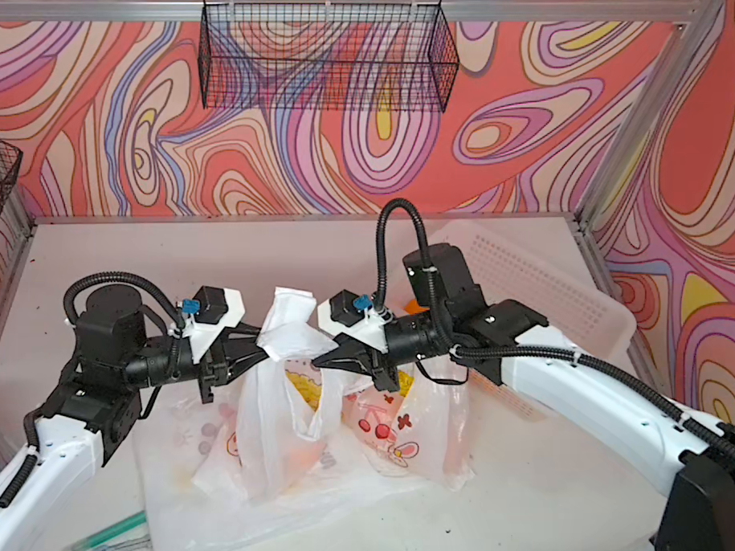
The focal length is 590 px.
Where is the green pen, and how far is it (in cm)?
(132, 530), 83.4 cm
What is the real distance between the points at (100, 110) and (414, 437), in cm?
77.9
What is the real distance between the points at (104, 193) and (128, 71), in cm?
29.3
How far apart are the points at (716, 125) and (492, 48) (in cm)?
35.7
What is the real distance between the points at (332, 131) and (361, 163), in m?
0.098
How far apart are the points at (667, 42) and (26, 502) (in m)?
1.135
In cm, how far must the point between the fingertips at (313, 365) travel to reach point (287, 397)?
5.3
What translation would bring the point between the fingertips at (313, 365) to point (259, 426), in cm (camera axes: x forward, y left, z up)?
-0.1, 7.0, -7.9
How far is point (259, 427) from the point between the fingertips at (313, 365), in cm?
10.7
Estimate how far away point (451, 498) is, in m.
0.860
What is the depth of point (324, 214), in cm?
126.1
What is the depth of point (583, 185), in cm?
121.0
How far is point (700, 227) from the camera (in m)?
0.929
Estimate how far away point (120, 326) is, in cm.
58.8
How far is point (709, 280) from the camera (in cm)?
91.2
